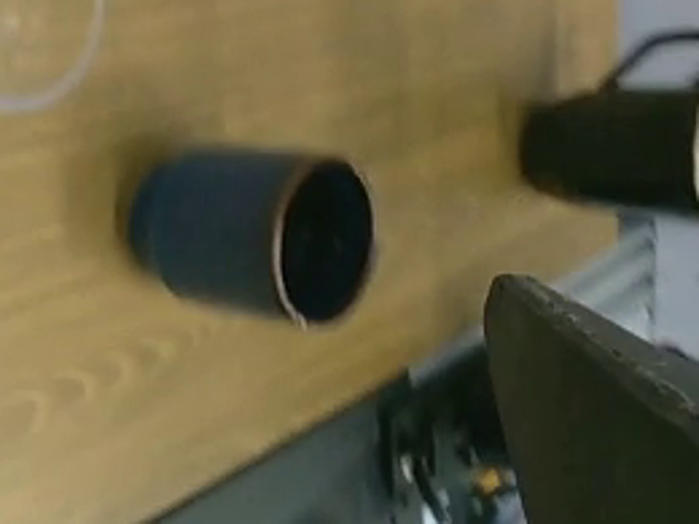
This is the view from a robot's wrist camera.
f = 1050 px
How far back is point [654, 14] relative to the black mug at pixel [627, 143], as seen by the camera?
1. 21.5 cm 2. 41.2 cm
1
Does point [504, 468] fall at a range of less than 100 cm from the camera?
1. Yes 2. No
1
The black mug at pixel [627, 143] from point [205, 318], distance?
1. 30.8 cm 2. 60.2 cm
1
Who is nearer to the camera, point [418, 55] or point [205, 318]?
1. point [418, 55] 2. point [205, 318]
2
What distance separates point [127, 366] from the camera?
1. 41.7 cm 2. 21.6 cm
1
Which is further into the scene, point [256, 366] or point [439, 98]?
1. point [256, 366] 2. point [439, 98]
2
